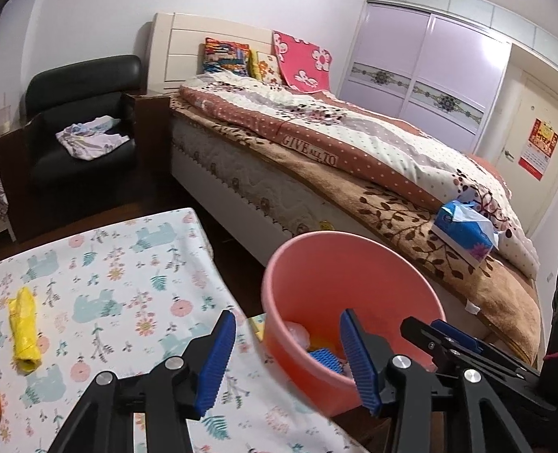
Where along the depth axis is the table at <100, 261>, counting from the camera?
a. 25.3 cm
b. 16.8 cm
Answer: a
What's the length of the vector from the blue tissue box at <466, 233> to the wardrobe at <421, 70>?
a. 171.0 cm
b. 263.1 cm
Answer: b
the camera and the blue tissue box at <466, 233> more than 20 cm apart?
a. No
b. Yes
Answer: b
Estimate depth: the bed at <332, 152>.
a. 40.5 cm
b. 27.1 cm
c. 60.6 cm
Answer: c
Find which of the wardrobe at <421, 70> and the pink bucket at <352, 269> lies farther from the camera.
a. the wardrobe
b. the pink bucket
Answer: a
